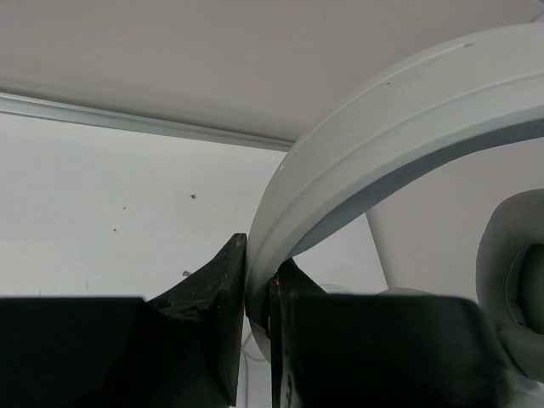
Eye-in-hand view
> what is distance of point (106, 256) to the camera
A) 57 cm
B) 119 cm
A
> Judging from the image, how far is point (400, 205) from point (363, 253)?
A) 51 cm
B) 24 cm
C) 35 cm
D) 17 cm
D
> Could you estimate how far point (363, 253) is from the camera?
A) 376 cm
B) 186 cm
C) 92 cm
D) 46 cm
C
